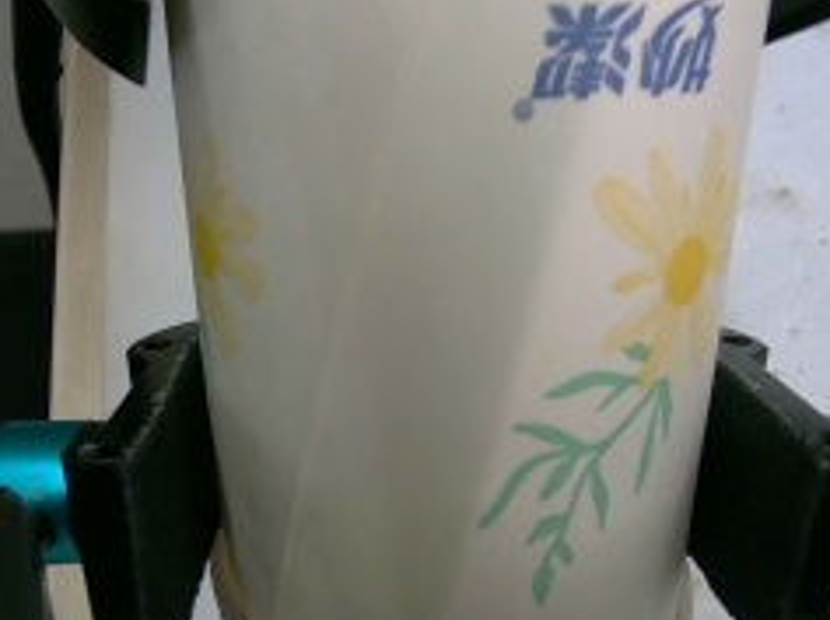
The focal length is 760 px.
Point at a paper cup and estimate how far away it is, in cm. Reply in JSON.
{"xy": [464, 155], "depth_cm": 6.2}
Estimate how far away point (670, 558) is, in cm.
8.9
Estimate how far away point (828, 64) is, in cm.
26.7
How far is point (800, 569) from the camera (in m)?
0.079
